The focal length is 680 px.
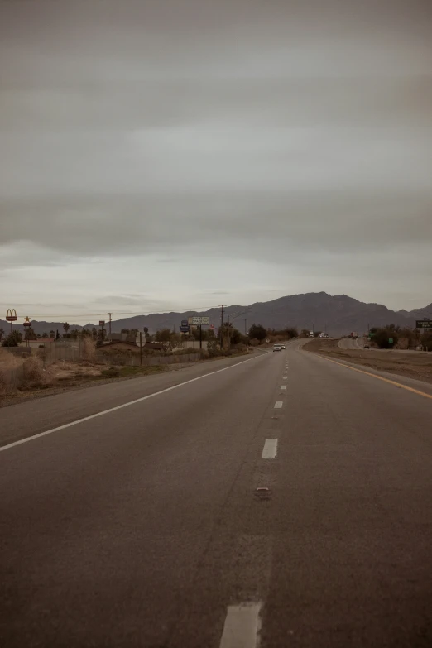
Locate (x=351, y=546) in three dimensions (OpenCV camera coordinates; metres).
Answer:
(1.08, 1.78, 5.41)

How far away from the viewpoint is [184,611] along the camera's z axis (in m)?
4.24

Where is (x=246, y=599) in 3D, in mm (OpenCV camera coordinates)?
(197, 1797, 4410)

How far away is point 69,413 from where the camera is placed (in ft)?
52.9

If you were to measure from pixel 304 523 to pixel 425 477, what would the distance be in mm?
2523

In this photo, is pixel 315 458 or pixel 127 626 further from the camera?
pixel 315 458

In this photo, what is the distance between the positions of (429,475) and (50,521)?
4.50 meters

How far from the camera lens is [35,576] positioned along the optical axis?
16.0 ft

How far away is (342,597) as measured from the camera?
440cm

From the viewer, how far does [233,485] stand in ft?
25.5

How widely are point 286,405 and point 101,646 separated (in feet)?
43.8

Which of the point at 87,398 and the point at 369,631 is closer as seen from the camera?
the point at 369,631

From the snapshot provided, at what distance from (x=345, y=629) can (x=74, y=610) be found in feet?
5.55

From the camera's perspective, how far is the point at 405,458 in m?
9.32

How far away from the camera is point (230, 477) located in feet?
27.0

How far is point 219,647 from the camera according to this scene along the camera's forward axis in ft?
12.5

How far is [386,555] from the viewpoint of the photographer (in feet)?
17.0

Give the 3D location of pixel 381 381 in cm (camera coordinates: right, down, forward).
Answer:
(643, 226, 2634)

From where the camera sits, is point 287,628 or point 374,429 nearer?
point 287,628

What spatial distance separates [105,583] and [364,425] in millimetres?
8747

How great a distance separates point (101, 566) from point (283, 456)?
4.94 meters

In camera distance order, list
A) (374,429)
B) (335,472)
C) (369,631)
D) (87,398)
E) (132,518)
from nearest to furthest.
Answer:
1. (369,631)
2. (132,518)
3. (335,472)
4. (374,429)
5. (87,398)

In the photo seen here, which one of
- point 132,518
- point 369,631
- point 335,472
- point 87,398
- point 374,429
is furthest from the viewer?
point 87,398
